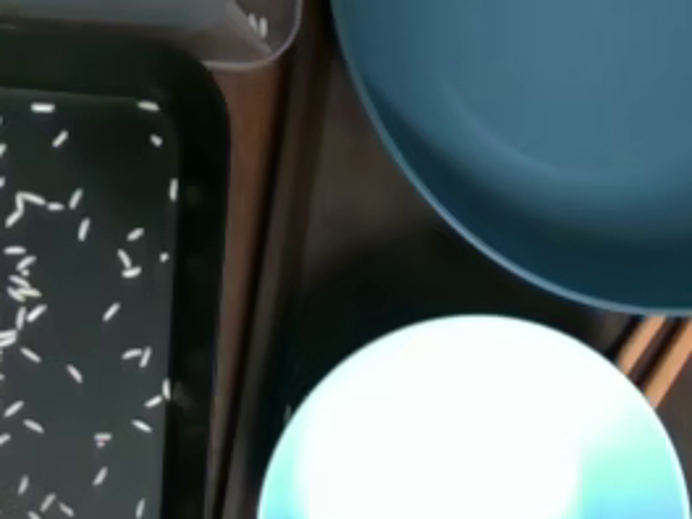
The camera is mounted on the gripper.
Q: Checking: how far is pixel x=171, y=224 from my camera right now? Give it in metres.
A: roughly 0.264 m
Q: Find a black tray. Give the pixel, then the depth in metres.
A: x=171, y=203, 0.264 m
Q: How far is pixel x=606, y=190 from me, looking through this camera? Give it in metres.
A: roughly 0.302 m
